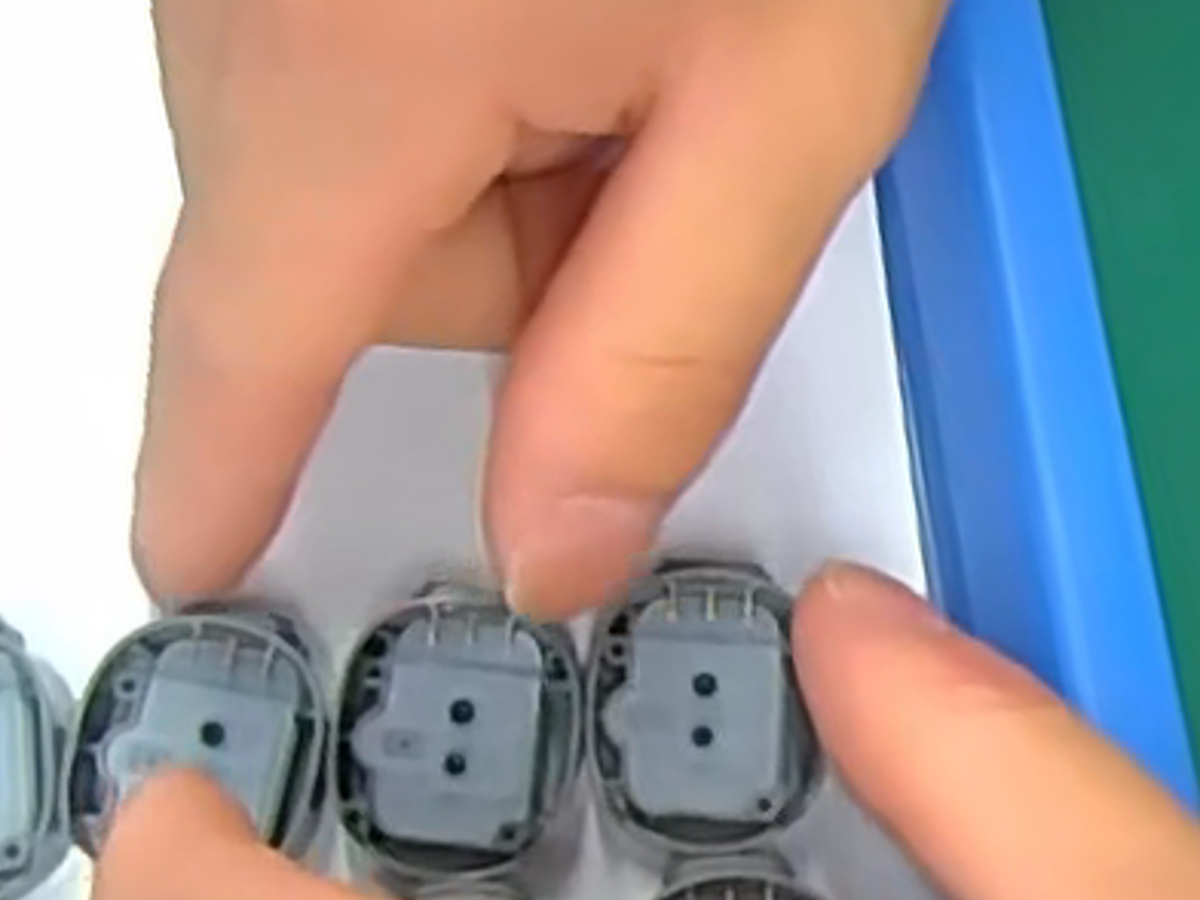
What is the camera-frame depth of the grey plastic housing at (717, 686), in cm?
19.8
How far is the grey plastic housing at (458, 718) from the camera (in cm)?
19.6
